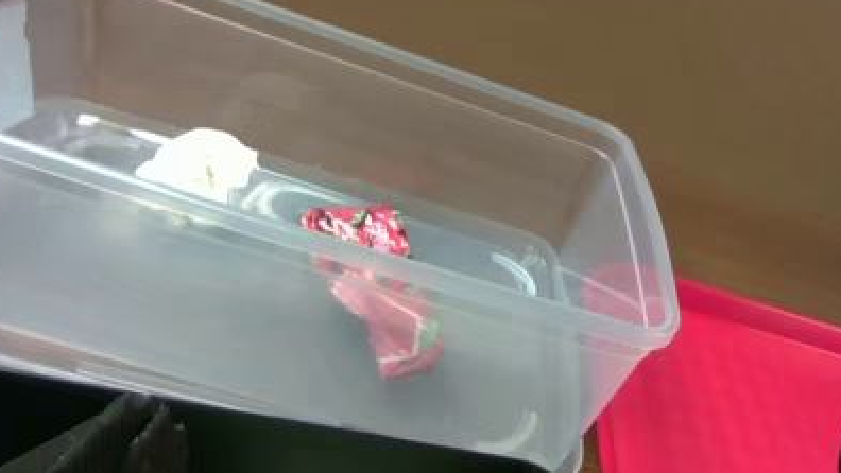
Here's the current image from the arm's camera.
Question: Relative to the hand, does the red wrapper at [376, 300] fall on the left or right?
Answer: left

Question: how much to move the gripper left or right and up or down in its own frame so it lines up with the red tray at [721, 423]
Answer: right 11.3cm; down 20.6cm

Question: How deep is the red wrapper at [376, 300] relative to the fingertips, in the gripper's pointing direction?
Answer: ~12.6cm

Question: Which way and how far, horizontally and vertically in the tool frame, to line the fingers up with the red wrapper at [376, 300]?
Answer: left 4.7cm; down 6.7cm

